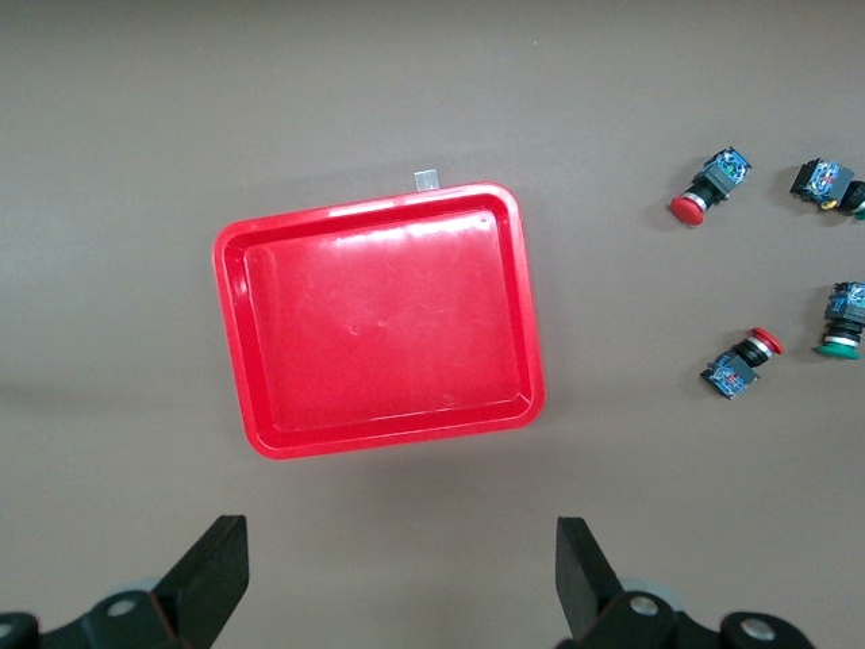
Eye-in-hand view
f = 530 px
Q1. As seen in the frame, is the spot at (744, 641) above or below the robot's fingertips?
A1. below

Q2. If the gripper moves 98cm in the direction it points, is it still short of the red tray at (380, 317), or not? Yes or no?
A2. no

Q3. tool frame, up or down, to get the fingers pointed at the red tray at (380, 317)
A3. up

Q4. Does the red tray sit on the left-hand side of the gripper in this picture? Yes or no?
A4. yes

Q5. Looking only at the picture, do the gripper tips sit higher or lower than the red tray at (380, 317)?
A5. lower

